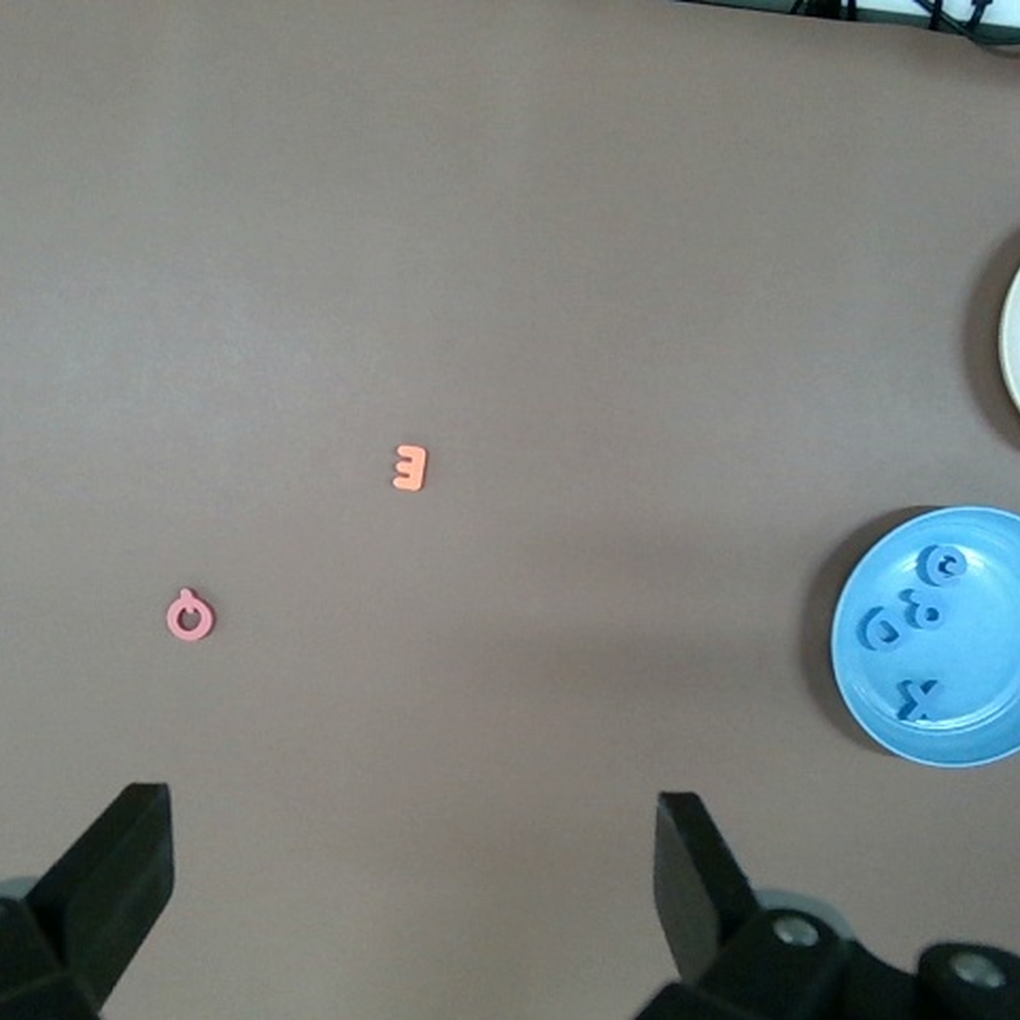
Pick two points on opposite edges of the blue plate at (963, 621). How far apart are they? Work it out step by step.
True span ≈ 19.6 cm
Edge pixels: (961, 508), (961, 766)
Span in the image = 766 - 508 = 258 px
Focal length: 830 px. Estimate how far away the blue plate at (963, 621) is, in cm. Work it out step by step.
Distance = focal length * true span / span in the image = 830 * 19.6 / 258 = 63.1 cm
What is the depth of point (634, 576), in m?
0.626
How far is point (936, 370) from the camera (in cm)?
61.9
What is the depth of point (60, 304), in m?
0.598
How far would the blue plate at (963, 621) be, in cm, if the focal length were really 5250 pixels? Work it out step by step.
Distance = focal length * true span / span in the image = 5250 * 19.6 / 258 = 398.8 cm
